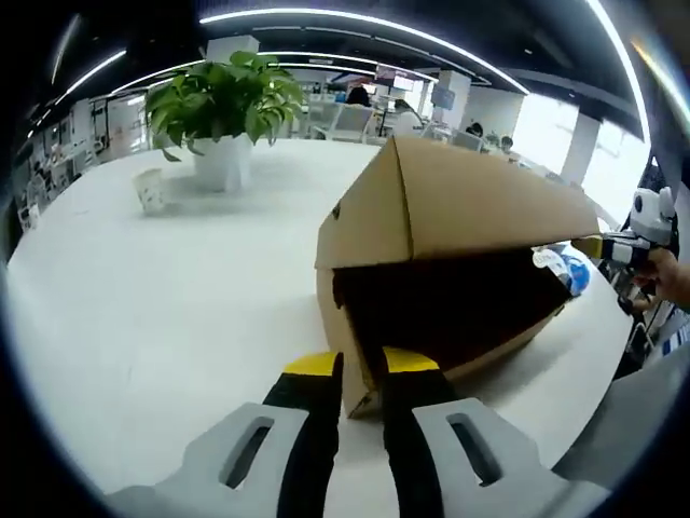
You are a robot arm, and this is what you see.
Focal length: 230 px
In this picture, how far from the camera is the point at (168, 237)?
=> approximately 291 mm
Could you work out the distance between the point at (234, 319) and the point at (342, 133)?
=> approximately 2337 mm
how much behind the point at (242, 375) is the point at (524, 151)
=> approximately 3618 mm
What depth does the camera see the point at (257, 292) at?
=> approximately 250 mm
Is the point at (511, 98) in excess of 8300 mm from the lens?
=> no
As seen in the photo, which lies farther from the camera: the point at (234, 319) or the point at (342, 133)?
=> the point at (342, 133)
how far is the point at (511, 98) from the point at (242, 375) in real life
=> approximately 6748 mm
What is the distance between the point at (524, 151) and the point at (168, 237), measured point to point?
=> approximately 5892 mm
